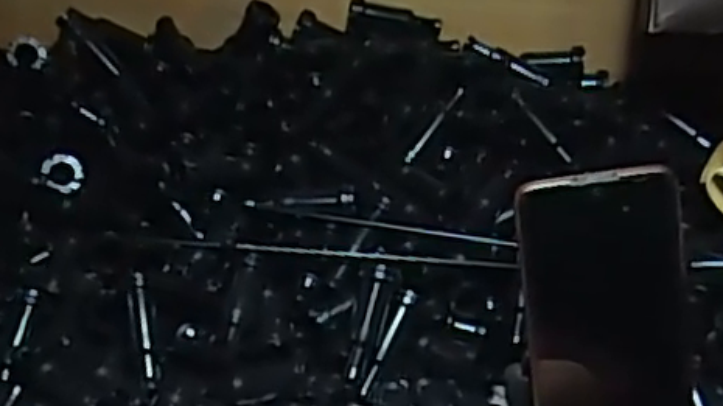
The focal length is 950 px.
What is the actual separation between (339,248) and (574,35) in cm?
26.0

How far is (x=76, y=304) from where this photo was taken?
53.2 cm

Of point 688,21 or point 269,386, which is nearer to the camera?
point 269,386

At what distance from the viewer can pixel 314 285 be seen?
551 millimetres

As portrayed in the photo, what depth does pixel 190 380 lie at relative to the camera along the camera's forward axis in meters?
0.524

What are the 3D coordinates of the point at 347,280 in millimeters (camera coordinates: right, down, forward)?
(-8, 45, 541)

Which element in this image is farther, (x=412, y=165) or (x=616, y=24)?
(x=616, y=24)

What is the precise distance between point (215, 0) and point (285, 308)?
270mm

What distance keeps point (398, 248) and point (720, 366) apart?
0.195 metres

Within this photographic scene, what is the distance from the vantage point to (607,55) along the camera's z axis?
2.290ft

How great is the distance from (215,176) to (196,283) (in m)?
0.082

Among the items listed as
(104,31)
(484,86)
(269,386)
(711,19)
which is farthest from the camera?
(104,31)

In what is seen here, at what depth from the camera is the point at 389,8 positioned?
0.692 metres

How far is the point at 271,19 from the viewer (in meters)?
0.695

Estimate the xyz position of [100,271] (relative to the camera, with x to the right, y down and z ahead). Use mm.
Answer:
(-149, 39, 547)

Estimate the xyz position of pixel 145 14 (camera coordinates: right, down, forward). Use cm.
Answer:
(-15.8, -13.7, 70.8)

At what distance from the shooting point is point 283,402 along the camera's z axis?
506 mm

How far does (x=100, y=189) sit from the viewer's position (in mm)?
606

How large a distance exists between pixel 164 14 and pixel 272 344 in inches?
11.93

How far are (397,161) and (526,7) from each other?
0.554ft

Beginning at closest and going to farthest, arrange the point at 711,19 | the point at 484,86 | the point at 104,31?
the point at 711,19
the point at 484,86
the point at 104,31

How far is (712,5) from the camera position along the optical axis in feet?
1.863

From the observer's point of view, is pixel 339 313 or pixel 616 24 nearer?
pixel 339 313
